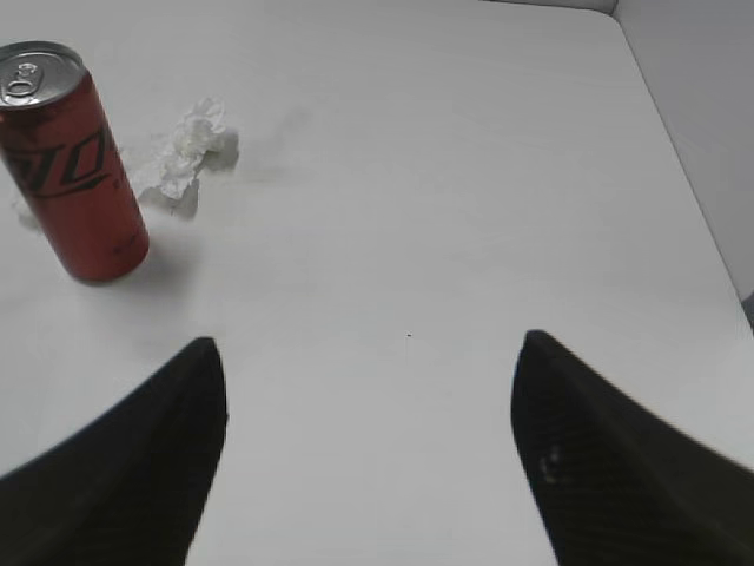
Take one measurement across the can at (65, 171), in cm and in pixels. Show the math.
Physical size ≈ 14.5 cm
Edge pixels: (19, 43), (106, 282)
Apparent size = sqrt((106 - 19)^2 + (282 - 43)^2) = 254 px
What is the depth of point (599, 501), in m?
0.084
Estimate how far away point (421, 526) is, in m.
0.295
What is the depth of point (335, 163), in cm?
45.9
